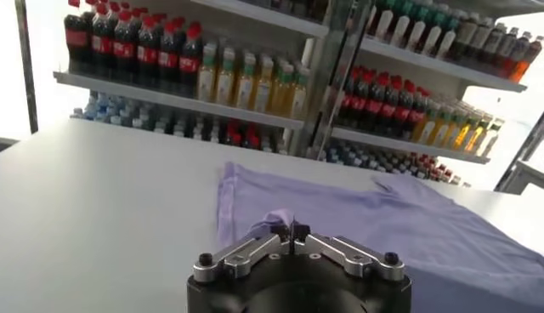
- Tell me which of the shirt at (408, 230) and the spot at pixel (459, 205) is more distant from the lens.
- The spot at pixel (459, 205)
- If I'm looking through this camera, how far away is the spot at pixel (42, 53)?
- 135.5 centimeters
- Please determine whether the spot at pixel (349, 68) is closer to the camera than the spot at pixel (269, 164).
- No
